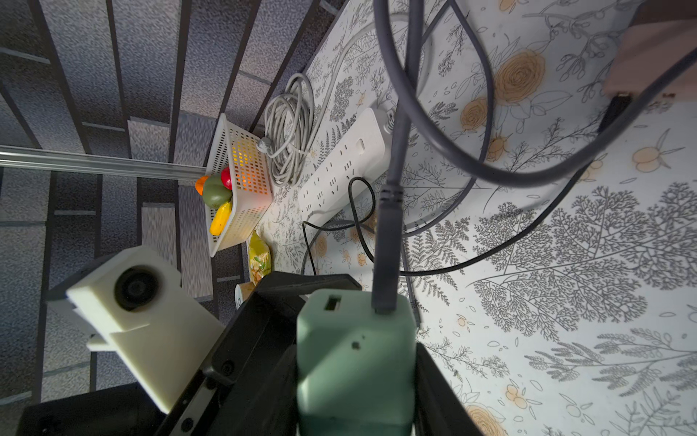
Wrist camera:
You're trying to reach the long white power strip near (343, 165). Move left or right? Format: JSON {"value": "left"}
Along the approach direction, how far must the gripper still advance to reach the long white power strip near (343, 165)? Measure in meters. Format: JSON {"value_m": 0.288}
